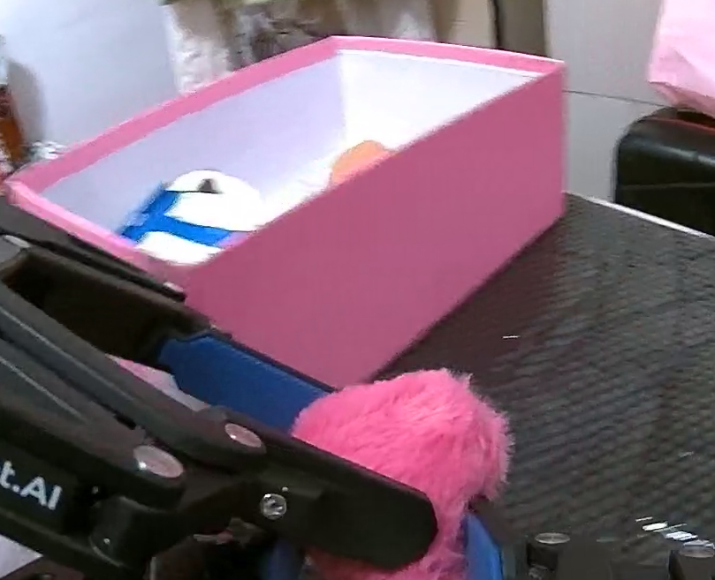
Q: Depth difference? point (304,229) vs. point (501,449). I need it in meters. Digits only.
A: 0.123
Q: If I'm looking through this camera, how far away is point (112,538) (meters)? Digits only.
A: 0.091
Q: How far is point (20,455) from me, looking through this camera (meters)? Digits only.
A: 0.088
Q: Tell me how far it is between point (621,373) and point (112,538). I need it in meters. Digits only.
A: 0.269
